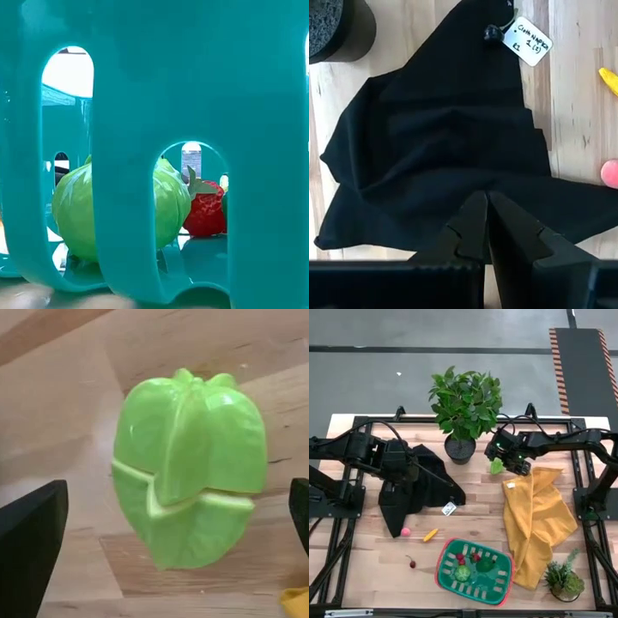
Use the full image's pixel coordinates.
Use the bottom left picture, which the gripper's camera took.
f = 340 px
distance from camera to the ribbed lime-green fruit at pixel (190, 481) (cm)? Digits only. 10.2
Planning a pinch grasp on the ribbed lime-green fruit at pixel (190, 481): how wide is it (cm)? Digits only. 5.2
